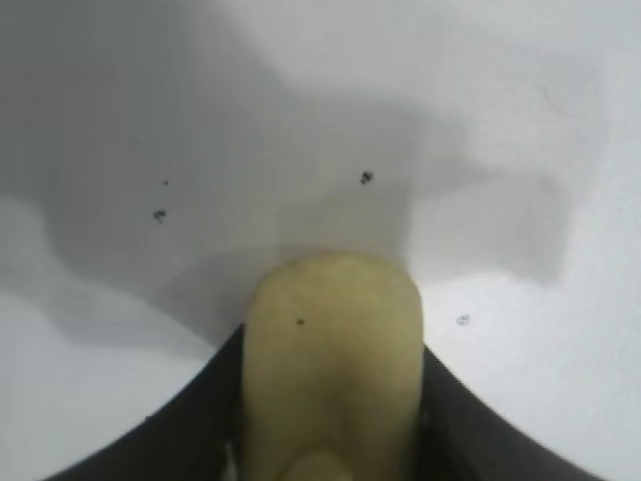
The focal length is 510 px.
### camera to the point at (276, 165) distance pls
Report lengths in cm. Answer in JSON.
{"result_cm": 11.0}

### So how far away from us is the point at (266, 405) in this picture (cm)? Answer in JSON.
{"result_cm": 9.0}

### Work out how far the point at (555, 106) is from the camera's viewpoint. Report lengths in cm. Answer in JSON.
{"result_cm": 10.8}

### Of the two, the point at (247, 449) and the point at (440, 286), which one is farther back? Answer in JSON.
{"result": "point at (440, 286)"}

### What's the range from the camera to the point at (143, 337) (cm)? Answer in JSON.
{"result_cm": 12.4}

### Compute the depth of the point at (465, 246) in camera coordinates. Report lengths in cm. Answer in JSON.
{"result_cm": 11.7}

